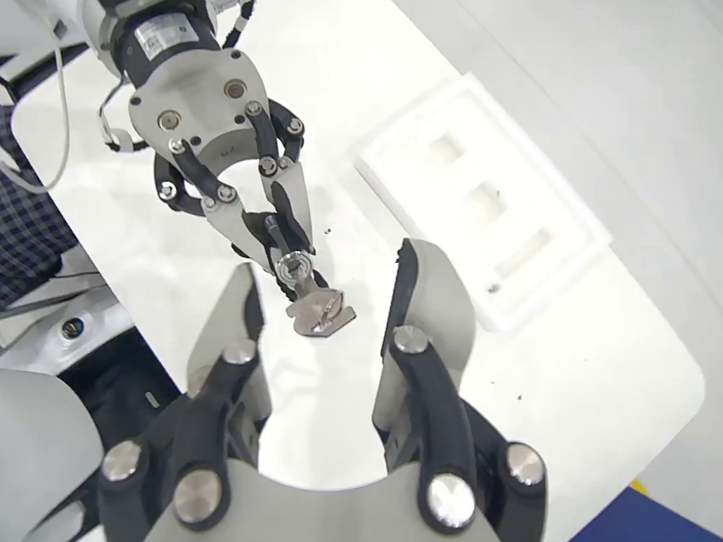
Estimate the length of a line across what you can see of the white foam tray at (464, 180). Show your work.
True span ≈ 31.3 cm
Edge pixels: (409, 111), (557, 294)
Span in the image = √((557 - 409)² + (294 - 111)²) = 235 px
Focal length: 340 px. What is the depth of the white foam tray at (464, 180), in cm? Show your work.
Distance = focal length × true span / span in the image = 340 × 31.3 / 235 = 45.3 cm
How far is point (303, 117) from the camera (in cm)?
48.9
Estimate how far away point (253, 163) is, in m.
0.482
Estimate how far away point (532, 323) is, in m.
0.457
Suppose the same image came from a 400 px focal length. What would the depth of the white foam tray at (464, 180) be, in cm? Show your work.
Distance = focal length × true span / span in the image = 400 × 31.3 / 235 = 53.3 cm
